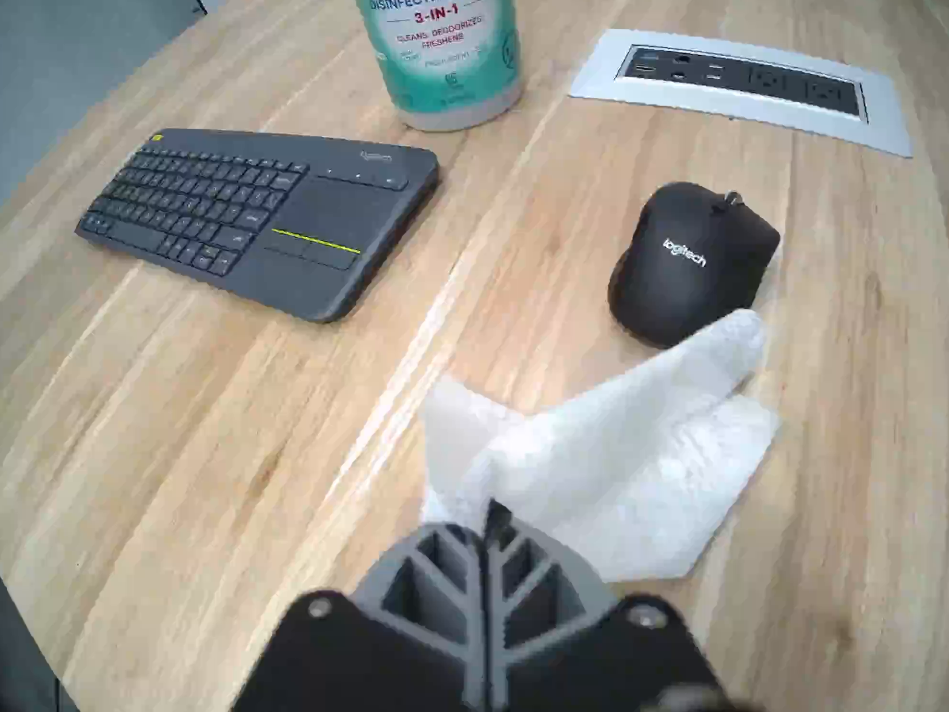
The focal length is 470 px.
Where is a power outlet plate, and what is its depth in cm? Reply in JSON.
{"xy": [706, 75], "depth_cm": 32.2}
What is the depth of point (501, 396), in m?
0.223
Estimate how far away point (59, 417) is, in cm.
27.9
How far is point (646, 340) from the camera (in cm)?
21.4
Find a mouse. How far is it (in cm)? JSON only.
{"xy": [693, 263], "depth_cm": 19.7}
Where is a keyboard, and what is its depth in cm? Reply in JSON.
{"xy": [288, 223], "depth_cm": 29.4}
